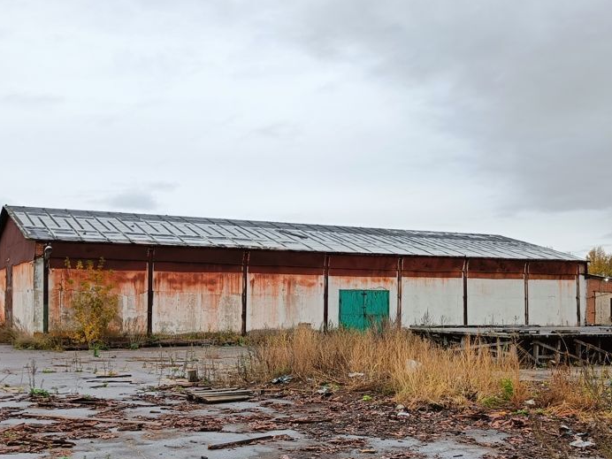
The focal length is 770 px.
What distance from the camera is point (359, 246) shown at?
1279 inches

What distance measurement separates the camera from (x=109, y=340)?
1012 inches

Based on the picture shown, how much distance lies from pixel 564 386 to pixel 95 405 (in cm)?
669

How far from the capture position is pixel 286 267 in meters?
30.0

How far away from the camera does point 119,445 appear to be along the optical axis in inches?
329

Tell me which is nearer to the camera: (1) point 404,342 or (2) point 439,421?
(2) point 439,421

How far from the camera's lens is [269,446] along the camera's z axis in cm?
827

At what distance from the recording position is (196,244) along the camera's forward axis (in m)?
28.8

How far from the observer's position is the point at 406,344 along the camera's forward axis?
45.0ft

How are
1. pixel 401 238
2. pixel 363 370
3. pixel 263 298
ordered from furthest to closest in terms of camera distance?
pixel 401 238, pixel 263 298, pixel 363 370

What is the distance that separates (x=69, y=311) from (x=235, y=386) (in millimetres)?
14624

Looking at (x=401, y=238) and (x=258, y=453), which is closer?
(x=258, y=453)

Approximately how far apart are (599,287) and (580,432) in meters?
29.3

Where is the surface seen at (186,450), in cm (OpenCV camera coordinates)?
(-124, 230, 806)

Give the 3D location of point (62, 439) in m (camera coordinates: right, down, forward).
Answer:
(-2.68, 2.32, 8.65)

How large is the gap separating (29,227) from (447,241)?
19470 mm

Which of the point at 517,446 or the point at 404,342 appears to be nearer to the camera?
the point at 517,446

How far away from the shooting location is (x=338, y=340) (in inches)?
577

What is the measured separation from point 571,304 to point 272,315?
14.9 metres

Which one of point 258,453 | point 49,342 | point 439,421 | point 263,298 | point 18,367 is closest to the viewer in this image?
point 258,453

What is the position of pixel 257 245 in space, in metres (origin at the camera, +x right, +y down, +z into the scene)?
(-1.85, 0.63, 29.99)

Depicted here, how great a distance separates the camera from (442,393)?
10.9m

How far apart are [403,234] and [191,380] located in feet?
83.6
